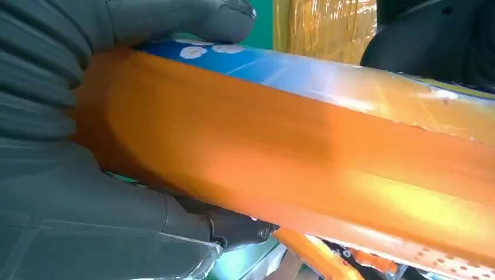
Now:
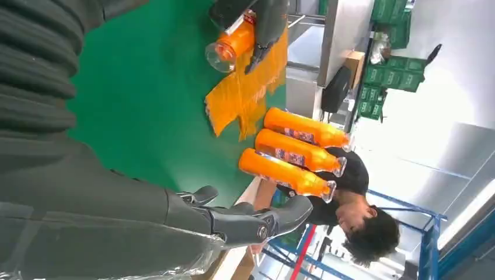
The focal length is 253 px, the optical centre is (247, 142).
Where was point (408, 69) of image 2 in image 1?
out of view
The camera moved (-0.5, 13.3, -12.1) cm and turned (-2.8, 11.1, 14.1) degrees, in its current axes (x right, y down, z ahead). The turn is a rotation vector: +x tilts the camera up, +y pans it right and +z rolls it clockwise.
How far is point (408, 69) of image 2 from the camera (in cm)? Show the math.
Same point in image 1: out of view, so can't triangulate
Depth ≈ 299.1 cm
